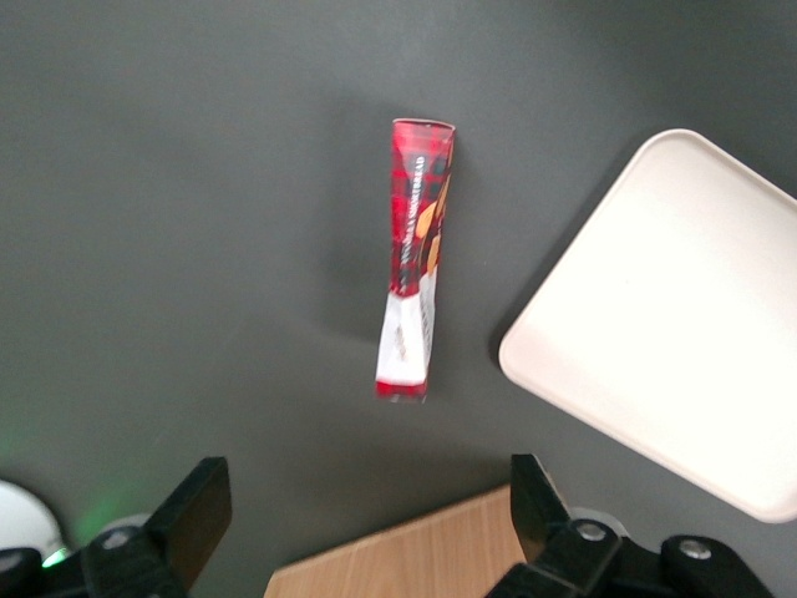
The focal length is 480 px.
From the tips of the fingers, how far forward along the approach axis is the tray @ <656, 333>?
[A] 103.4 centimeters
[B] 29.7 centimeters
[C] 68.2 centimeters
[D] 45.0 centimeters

B

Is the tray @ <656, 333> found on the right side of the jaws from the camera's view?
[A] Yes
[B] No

A

